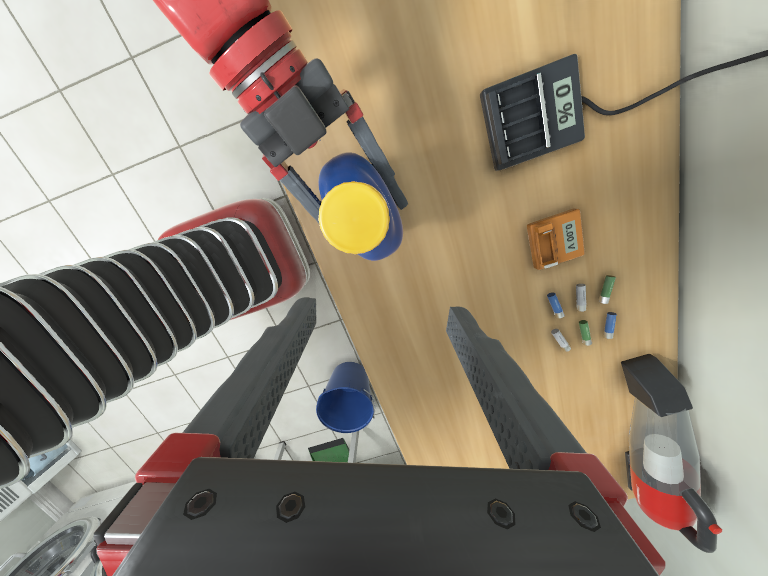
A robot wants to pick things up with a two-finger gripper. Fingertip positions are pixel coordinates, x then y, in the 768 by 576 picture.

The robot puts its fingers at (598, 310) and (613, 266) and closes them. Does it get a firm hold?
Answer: Yes

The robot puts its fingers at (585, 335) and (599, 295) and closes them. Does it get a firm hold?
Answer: No

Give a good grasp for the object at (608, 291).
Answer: [[600, 307], [606, 268]]

